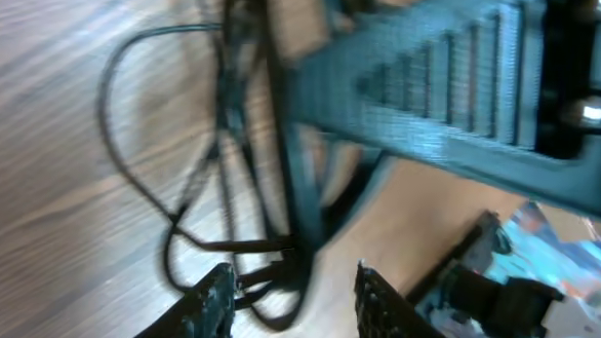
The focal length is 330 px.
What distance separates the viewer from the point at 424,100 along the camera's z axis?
0.241 ft

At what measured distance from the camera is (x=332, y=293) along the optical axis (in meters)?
0.428

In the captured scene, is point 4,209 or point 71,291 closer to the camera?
point 4,209

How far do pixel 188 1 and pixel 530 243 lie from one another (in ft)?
4.055

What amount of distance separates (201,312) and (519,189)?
7.1 cm

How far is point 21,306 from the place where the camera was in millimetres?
265

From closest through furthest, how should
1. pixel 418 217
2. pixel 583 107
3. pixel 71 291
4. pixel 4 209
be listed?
pixel 583 107 → pixel 4 209 → pixel 71 291 → pixel 418 217

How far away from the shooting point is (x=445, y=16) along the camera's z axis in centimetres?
6.9

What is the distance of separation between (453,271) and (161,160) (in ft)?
1.446

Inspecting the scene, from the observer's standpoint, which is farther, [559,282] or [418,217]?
[559,282]

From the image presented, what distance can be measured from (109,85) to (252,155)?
143 mm

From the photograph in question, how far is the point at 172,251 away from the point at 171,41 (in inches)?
7.62

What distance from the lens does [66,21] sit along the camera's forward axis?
0.254m

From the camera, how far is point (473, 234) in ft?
1.815

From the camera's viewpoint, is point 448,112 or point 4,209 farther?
point 4,209

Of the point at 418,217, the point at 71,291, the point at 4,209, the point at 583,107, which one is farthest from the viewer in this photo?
the point at 418,217

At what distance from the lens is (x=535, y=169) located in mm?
70

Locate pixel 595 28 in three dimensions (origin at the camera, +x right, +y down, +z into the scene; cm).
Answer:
(5.7, -2.7, 6.3)

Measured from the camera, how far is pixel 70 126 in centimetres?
26.5

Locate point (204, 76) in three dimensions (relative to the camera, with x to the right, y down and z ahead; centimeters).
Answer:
(-9.0, -8.7, 31.2)

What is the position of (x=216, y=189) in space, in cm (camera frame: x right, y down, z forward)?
(-8.4, 2.0, 33.3)

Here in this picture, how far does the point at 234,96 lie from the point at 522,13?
287 mm

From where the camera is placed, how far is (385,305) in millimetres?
69
